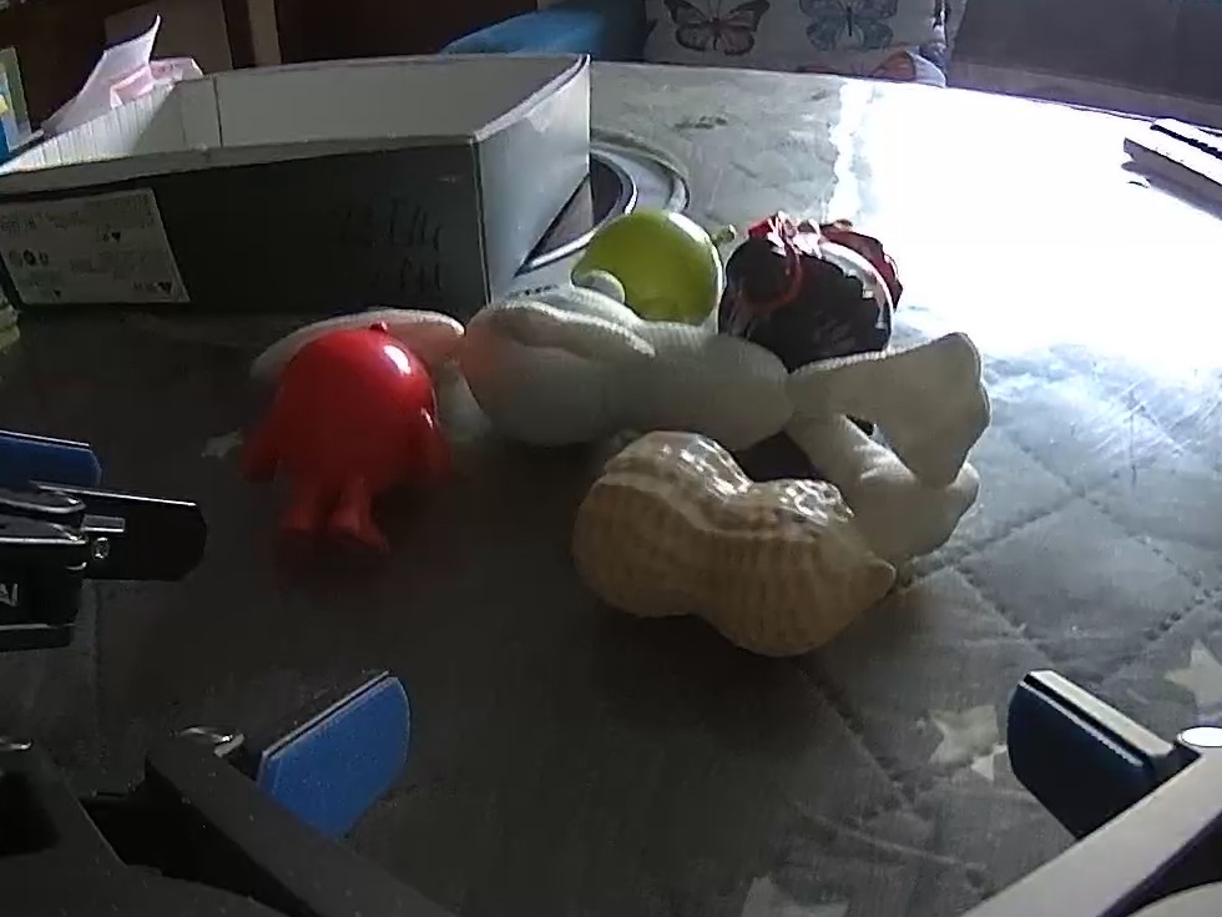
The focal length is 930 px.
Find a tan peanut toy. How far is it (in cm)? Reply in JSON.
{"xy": [721, 547], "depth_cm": 20.2}
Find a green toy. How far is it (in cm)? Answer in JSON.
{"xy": [652, 260], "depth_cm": 30.4}
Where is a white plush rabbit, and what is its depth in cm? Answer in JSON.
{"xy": [659, 372], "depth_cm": 24.9}
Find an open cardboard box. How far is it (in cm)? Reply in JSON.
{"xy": [272, 191], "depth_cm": 33.0}
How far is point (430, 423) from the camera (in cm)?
24.7
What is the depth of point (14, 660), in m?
0.204
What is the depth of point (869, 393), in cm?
23.7
